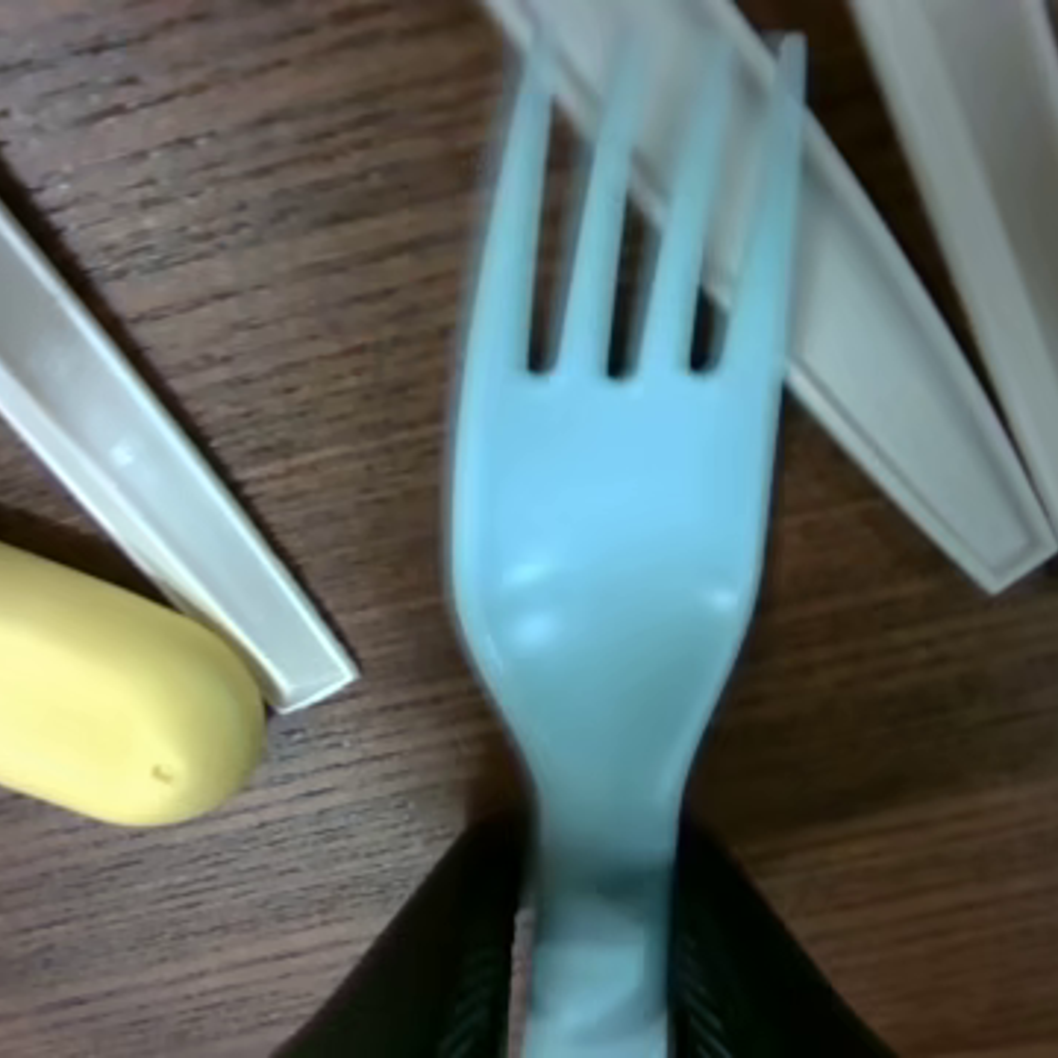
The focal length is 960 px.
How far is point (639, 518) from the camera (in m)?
0.07
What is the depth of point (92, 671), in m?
0.08
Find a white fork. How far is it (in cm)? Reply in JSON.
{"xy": [612, 468], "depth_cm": 7.4}
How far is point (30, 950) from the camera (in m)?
0.10
